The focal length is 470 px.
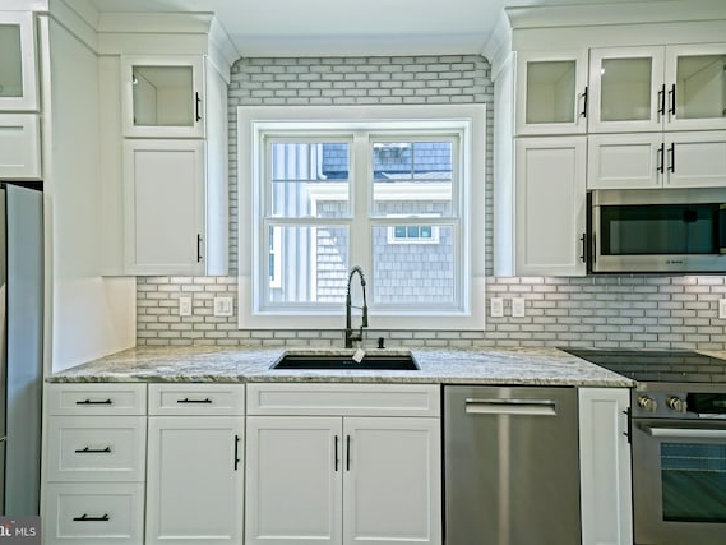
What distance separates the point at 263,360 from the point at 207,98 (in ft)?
4.63

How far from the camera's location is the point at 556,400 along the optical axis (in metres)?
2.06

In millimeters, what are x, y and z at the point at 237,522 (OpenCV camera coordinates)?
(-557, 1113, 2109)

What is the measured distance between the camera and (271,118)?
9.28 ft

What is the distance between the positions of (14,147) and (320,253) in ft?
5.35

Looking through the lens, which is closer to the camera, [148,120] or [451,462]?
[451,462]

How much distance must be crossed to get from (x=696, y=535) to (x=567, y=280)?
1349 millimetres

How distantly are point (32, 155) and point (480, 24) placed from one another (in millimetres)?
2316

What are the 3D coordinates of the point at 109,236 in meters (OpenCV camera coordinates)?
(-1.34, -0.19, 2.50)

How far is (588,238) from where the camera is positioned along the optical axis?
2.42 meters

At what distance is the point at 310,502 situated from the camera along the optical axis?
2.11m

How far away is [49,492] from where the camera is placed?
6.93 feet

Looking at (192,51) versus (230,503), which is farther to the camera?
(192,51)

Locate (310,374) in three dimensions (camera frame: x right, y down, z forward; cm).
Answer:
(-24, 46, 214)

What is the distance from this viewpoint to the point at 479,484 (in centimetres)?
205

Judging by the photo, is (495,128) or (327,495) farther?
(495,128)

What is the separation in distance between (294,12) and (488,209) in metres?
1.52

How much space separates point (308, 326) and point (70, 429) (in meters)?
1.28

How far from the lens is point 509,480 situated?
2046mm

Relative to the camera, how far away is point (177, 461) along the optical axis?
6.93 ft

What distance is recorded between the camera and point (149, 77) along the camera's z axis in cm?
255
